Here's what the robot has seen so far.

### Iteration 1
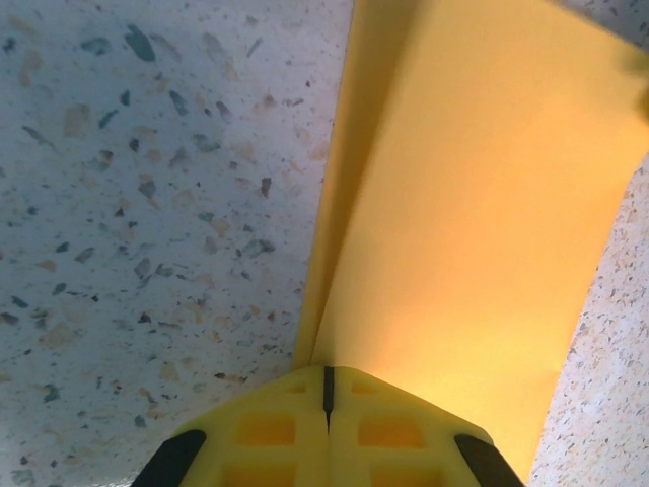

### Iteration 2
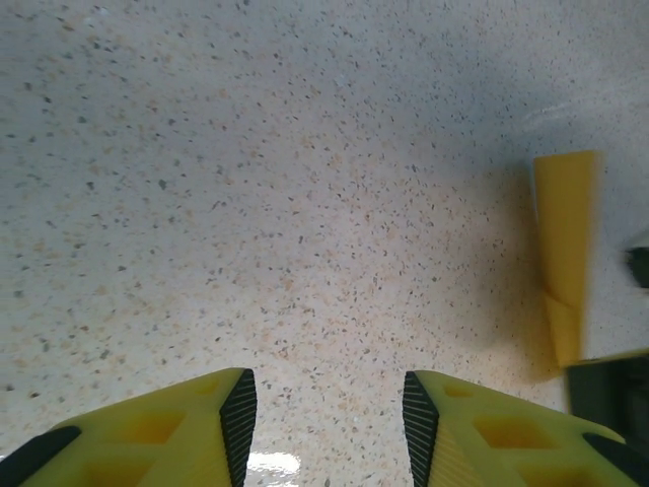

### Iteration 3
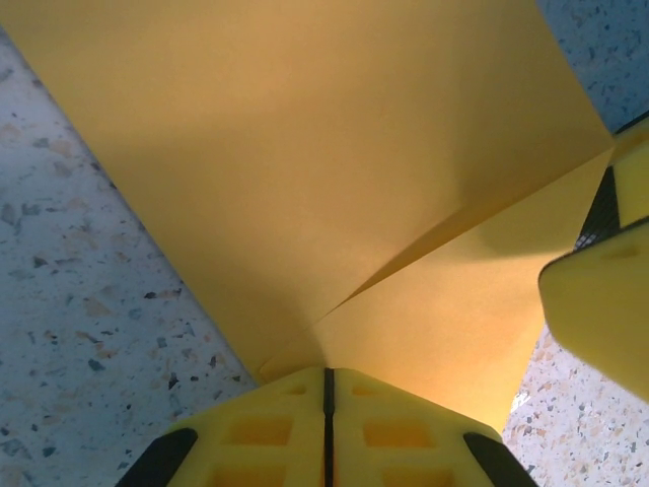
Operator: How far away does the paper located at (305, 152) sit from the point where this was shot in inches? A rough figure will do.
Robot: 3 inches
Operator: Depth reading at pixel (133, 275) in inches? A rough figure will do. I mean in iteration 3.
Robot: 3 inches
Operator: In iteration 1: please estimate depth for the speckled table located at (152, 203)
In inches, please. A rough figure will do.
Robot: 3 inches
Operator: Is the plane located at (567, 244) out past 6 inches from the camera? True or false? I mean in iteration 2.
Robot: true
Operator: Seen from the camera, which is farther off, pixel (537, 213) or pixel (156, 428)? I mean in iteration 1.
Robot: pixel (537, 213)
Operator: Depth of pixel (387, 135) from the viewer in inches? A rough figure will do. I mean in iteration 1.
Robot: 3 inches
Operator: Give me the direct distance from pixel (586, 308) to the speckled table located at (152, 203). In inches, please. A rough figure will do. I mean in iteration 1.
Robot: 5 inches
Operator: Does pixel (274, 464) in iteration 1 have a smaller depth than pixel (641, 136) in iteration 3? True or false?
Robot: true
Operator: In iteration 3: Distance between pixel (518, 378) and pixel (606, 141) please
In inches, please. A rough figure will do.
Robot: 3 inches
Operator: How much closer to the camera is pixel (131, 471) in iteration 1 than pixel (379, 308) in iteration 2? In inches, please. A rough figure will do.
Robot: 6 inches
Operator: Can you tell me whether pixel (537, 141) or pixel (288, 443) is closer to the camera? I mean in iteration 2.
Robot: pixel (288, 443)
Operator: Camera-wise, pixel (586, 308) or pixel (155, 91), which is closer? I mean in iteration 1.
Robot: pixel (155, 91)
